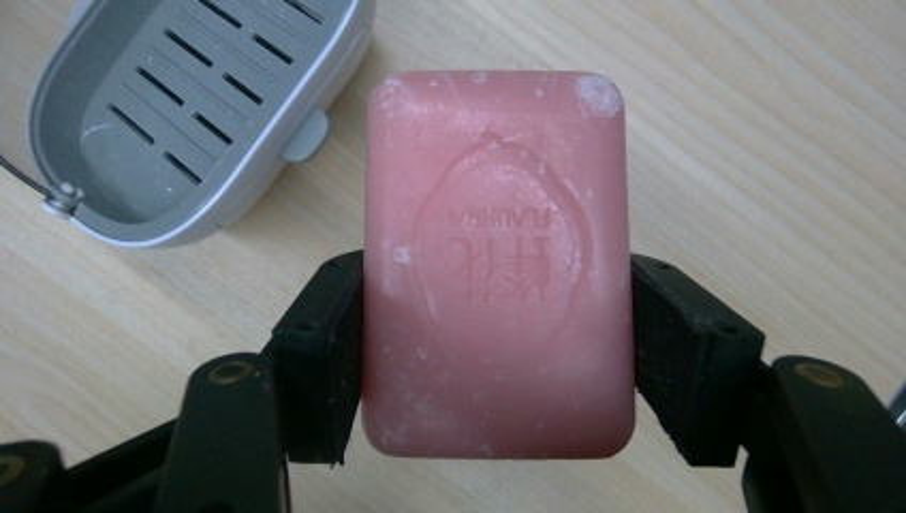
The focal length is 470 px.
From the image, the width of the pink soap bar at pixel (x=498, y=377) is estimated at 1.9 inches.
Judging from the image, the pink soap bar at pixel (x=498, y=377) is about 2.8 inches long.
